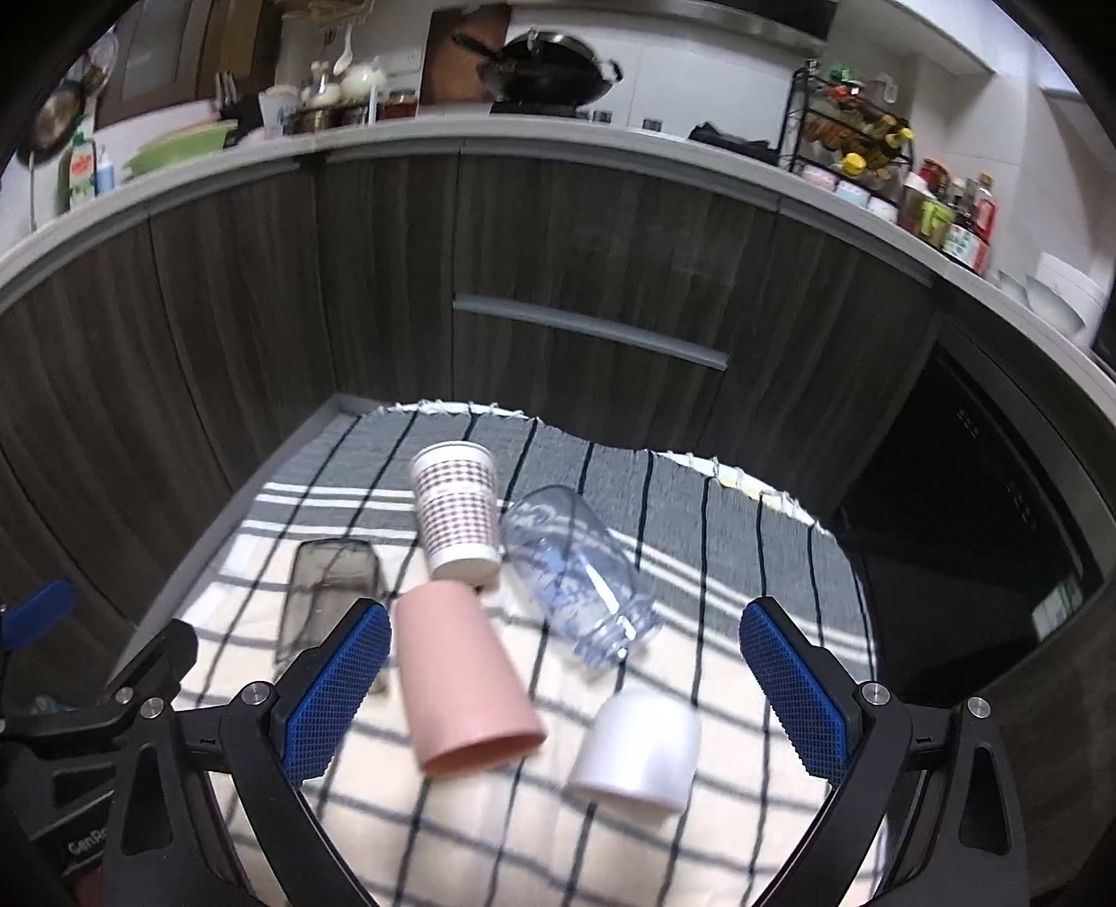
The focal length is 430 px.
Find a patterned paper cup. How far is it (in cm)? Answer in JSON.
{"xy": [455, 510], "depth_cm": 29.4}
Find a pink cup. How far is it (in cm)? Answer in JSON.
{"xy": [462, 684], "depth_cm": 19.6}
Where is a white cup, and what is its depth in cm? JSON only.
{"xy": [639, 748], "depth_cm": 18.6}
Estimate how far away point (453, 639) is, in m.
0.22
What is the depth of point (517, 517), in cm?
29.7
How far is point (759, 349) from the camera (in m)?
0.77
